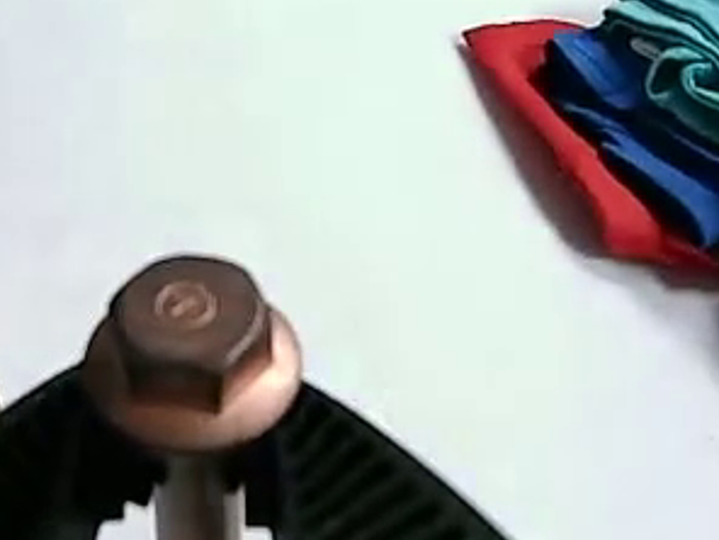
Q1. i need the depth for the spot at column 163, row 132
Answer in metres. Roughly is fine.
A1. 0.43 metres

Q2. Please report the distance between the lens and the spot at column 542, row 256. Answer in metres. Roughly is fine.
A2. 0.47 metres

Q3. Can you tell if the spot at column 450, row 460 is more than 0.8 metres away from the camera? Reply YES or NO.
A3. NO

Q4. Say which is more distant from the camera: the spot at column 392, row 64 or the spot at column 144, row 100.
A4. the spot at column 392, row 64

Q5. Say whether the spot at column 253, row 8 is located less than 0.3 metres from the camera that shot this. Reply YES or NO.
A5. NO

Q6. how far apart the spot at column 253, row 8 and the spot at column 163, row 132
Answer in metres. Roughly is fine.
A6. 0.10 metres

